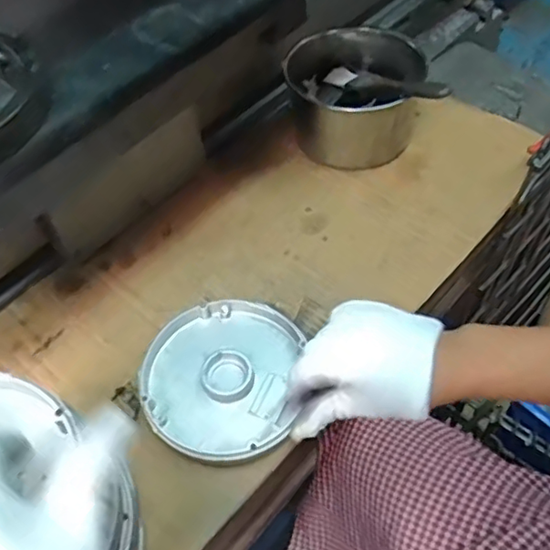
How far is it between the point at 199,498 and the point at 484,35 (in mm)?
724

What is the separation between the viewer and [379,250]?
582 millimetres

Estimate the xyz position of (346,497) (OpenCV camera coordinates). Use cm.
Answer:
(7.5, 23.4, 61.7)

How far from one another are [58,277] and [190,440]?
0.224 m

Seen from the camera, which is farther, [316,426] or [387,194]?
[387,194]

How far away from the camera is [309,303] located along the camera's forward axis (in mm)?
546

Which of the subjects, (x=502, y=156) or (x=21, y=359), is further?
(x=502, y=156)

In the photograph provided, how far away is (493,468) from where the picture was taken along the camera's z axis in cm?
55.1

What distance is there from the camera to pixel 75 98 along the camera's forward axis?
1.533 feet

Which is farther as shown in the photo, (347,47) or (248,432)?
(347,47)

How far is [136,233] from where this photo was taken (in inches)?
23.72

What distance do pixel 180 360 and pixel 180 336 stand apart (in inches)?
0.88

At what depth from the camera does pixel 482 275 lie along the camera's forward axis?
77.9 centimetres

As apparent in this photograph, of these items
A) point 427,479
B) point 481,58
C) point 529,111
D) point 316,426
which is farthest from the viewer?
point 481,58

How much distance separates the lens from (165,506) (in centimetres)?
44.3

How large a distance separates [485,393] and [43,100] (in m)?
0.393

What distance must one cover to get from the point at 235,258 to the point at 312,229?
0.279 ft

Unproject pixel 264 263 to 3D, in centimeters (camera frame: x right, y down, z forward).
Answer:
(-1.0, -1.1, 57.9)

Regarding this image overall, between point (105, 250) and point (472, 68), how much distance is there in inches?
20.67

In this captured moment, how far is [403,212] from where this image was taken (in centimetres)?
61.3

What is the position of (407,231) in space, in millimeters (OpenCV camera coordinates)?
(134, -44, 601)

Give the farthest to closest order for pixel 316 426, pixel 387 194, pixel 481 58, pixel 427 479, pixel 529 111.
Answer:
pixel 481 58, pixel 529 111, pixel 387 194, pixel 427 479, pixel 316 426

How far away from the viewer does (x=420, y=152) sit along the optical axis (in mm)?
664
